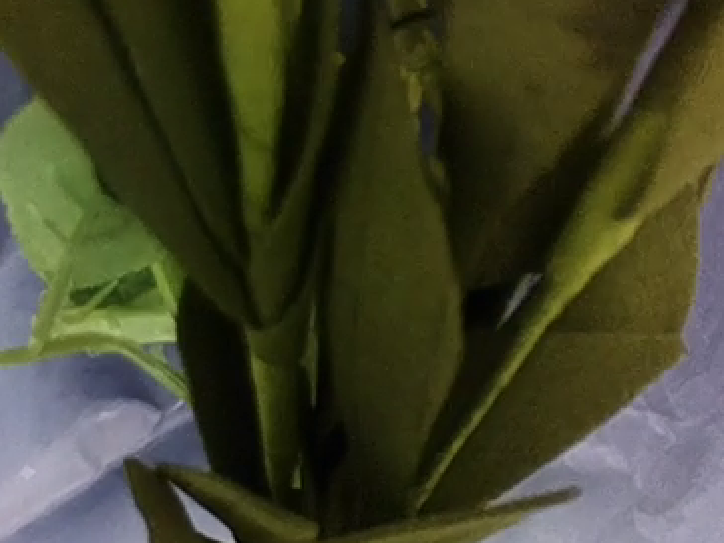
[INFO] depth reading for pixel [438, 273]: 7.0 centimeters
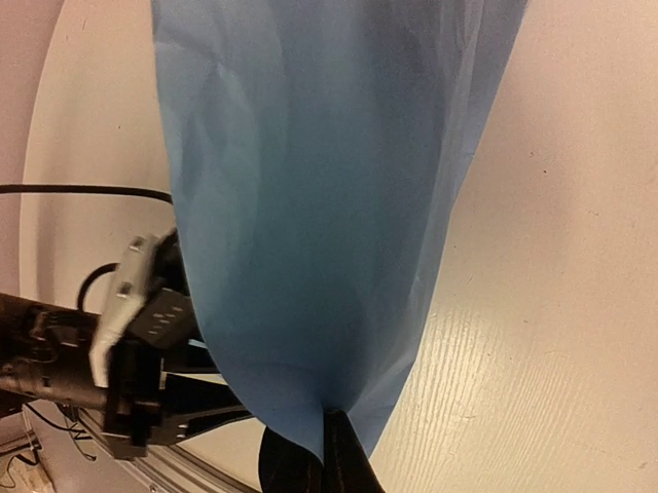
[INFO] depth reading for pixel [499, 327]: 19.4 centimeters
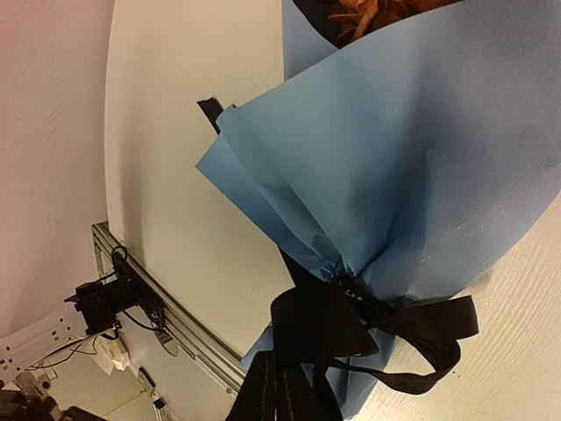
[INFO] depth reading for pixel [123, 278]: 53.8 centimeters
